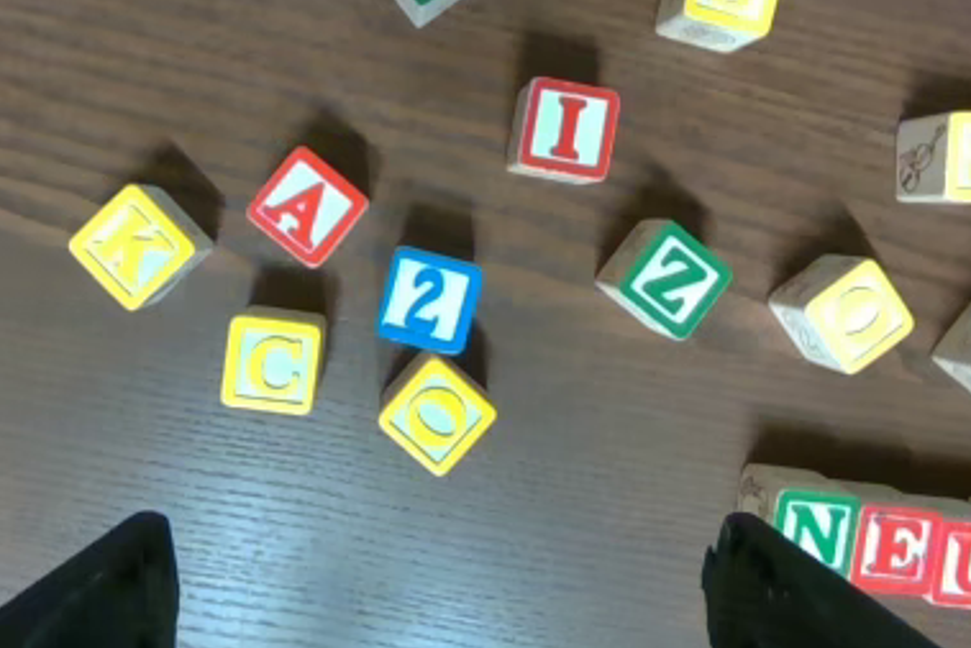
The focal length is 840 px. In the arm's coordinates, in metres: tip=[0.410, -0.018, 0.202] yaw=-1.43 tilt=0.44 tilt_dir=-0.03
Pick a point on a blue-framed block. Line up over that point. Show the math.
Blue-framed block: at (416, 334)
Spot straight below the gripper: (389, 345)
Offset right in the picture ≈ 0.008 m
Offset up in the picture ≈ 0.007 m
Picture right, in the arm's axes = (cos(yaw), sin(yaw)) = (cos(-1.43), sin(-1.43)) = (0.140, -0.990)
Picture up, in the arm's axes = (-sin(yaw), cos(yaw)) = (0.990, 0.140)
Move = offset right · picture right + offset up · picture up = 0.008 · (0.140, -0.990) + 0.007 · (0.990, 0.140) = (0.008, -0.007) m
Target = tip + move = (0.410, -0.018) + (0.008, -0.007) = (0.418, -0.025) m
Distance to move = √(0.008² + (-0.007)²) = 0.011 m
Lined up already (within 0.02 m)? 0.011 < 0.02, so yes
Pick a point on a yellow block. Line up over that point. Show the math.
Yellow block: at (439, 416)
Spot straight below the gripper: (389, 345)
Offset right in the picture ≈ 0.016 m
Offset up in the picture ≈ -0.020 m
Picture right, in the arm's axes = (cos(yaw), sin(yaw)) = (cos(-1.43), sin(-1.43)) = (0.140, -0.990)
Picture up, in the arm's axes = (-sin(yaw), cos(yaw)) = (0.990, 0.140)
Move = offset right · picture right + offset up · picture up = 0.016 · (0.140, -0.990) + (-0.020) · (0.990, 0.140) = (-0.018, -0.019) m
Target = tip + move = (0.410, -0.018) + (-0.018, -0.019) = (0.392, -0.037) m
Distance to move = √((-0.018)² + (-0.019)²) = 0.026 m
Lined up already (within 0.02 m)? 0.026 ≥ 0.02, so no
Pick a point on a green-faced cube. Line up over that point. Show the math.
Green-faced cube: at (667, 277)
Spot straight below the gripper: (389, 345)
Offset right in the picture ≈ 0.091 m
Offset up in the picture ≈ 0.025 m
Picture right, in the arm's axes = (cos(yaw), sin(yaw)) = (cos(-1.43), sin(-1.43)) = (0.140, -0.990)
Picture up, in the arm's axes = (-sin(yaw), cos(yaw)) = (0.990, 0.140)
Move = offset right · picture right + offset up · picture up = 0.091 · (0.140, -0.990) + 0.025 · (0.990, 0.140) = (0.037, -0.087) m
Target = tip + move = (0.410, -0.018) + (0.037, -0.087) = (0.447, -0.105) m
Distance to move = √(0.037² + (-0.087)²) = 0.095 m
Lined up already (within 0.02 m)? 0.095 ≥ 0.02, so no
